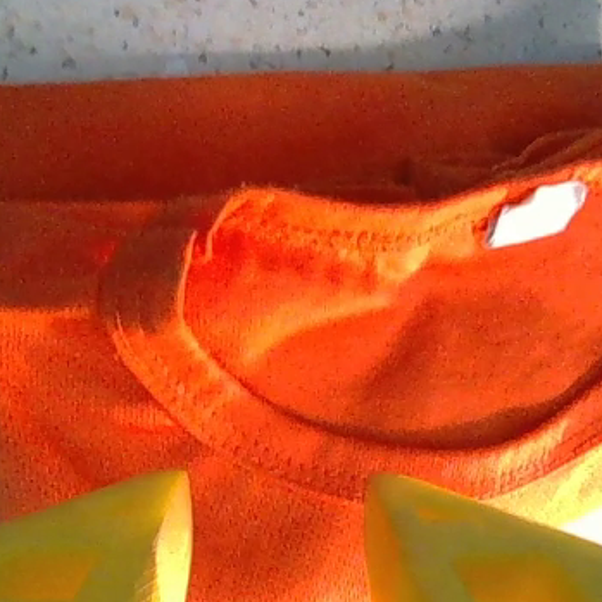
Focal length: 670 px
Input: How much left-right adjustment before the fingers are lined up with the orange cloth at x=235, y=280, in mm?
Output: It's 9 mm left.
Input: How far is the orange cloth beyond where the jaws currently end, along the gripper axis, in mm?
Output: Around 51 mm forward.
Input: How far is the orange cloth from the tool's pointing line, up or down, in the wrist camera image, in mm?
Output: Approximately 8 mm up.
